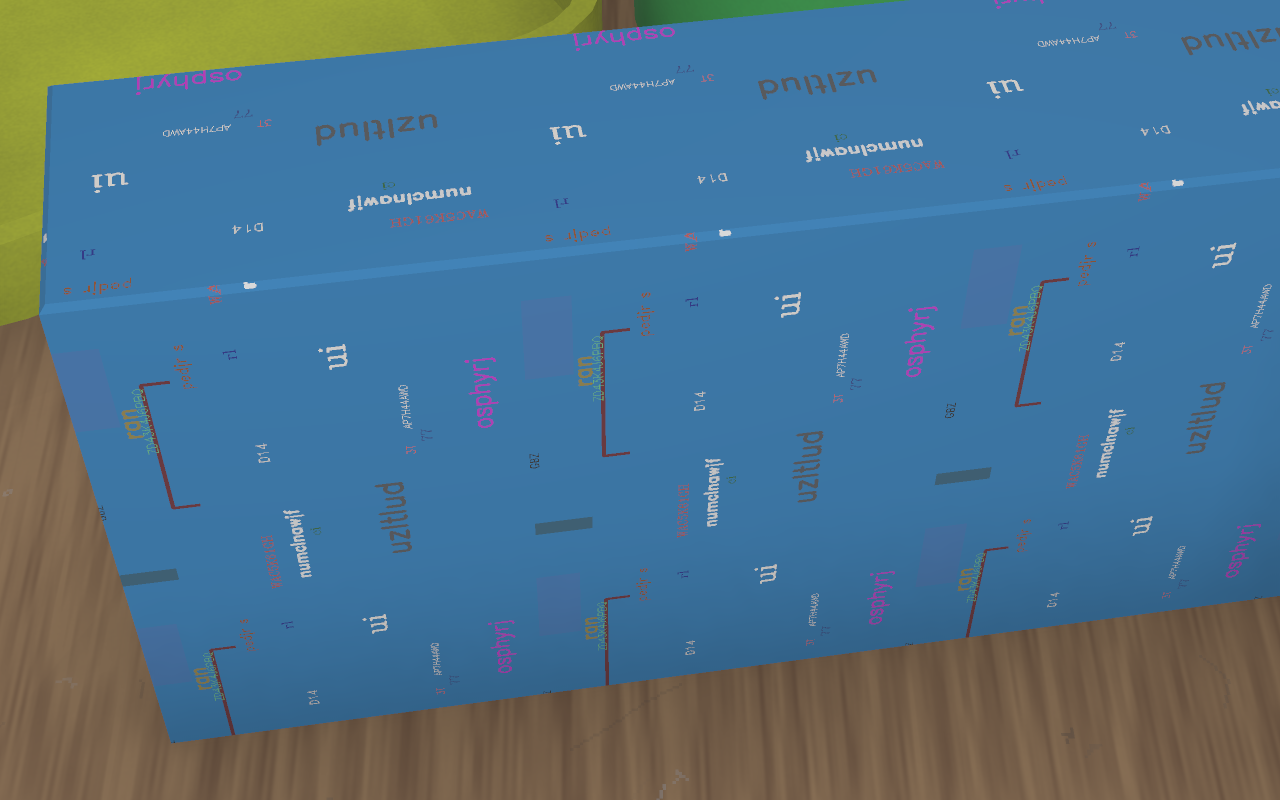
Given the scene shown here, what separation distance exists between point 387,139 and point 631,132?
0.097 feet

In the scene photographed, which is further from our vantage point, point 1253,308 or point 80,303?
point 1253,308

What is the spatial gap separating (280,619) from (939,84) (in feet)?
0.370

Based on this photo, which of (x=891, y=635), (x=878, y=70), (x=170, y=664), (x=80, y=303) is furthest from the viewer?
(x=891, y=635)

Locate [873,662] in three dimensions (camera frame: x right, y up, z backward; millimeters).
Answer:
(35, -39, -313)

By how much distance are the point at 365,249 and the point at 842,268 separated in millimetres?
56

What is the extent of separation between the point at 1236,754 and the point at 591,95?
5.33 inches

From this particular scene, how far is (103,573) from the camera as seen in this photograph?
32.4 centimetres

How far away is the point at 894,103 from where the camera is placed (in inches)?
10.15

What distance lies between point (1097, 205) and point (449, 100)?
7.9 centimetres

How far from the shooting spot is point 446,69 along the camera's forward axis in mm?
262

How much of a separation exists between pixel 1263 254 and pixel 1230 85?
0.84 inches

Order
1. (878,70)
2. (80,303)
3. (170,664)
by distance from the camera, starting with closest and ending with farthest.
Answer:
(80,303) → (878,70) → (170,664)

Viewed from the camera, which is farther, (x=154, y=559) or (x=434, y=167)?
(x=154, y=559)

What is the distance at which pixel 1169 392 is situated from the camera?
0.913 feet

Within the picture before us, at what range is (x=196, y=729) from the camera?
0.988 ft

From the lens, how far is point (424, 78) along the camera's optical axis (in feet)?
0.855

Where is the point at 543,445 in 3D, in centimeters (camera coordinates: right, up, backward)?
(-1.2, -0.6, -26.6)

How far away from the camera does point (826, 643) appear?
31.0cm

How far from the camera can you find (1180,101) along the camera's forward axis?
0.258m

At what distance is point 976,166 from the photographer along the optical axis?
0.821 ft

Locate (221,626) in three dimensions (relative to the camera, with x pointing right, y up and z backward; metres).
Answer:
(-0.057, -0.031, -0.284)
